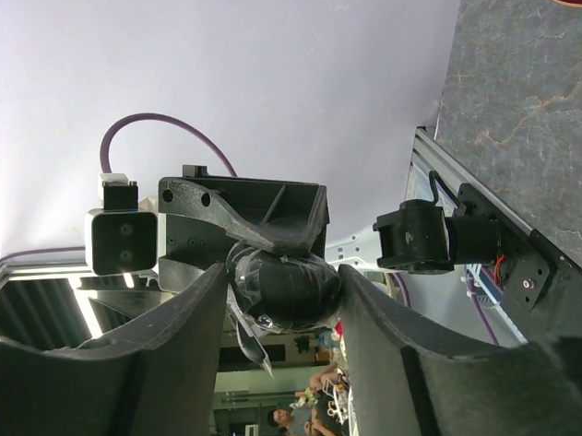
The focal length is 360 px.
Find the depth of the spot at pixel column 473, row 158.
about 516 mm
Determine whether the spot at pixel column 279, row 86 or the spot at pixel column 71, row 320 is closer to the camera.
the spot at pixel column 279, row 86
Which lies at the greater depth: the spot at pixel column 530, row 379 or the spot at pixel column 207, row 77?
the spot at pixel column 207, row 77
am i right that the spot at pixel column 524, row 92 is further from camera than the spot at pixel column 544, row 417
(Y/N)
Y
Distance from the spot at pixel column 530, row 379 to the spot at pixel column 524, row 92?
about 468 mm
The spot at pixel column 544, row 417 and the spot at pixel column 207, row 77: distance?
about 679 mm
